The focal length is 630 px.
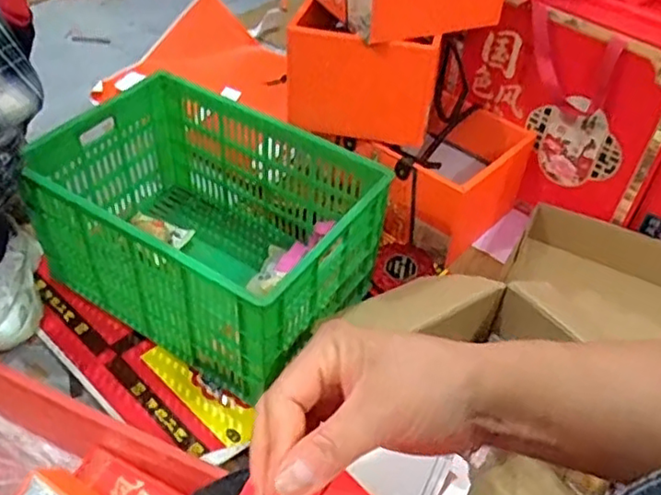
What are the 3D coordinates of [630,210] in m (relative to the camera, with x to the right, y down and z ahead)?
(0.540, -0.067, 1.133)

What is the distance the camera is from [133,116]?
1.12 m

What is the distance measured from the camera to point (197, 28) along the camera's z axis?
1575 millimetres

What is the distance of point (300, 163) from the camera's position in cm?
106.0

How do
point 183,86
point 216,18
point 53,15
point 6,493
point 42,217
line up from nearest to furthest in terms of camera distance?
1. point 6,493
2. point 42,217
3. point 183,86
4. point 216,18
5. point 53,15

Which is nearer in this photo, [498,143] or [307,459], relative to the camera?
[307,459]

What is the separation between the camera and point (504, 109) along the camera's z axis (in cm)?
119.3

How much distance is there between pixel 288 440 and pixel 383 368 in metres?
0.05

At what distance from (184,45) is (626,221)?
1.11 m

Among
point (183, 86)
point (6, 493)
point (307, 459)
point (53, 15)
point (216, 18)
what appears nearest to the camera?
point (307, 459)

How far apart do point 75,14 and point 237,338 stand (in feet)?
4.78

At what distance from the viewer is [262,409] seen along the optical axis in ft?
0.95

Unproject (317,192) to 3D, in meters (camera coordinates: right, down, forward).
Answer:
(-0.023, -0.094, 1.082)

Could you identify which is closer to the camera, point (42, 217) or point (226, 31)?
point (42, 217)

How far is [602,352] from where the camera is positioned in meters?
0.32

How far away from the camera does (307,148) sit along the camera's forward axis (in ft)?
3.37

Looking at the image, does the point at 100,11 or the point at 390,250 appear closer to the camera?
the point at 390,250

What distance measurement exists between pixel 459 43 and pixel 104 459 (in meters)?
0.90

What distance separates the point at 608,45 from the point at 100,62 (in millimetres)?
1297

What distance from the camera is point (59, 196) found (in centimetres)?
87.2

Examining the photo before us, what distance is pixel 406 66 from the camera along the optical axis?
100.2cm

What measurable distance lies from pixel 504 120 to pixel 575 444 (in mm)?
987

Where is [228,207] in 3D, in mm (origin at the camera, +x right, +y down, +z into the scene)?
(-199, -78, 1226)
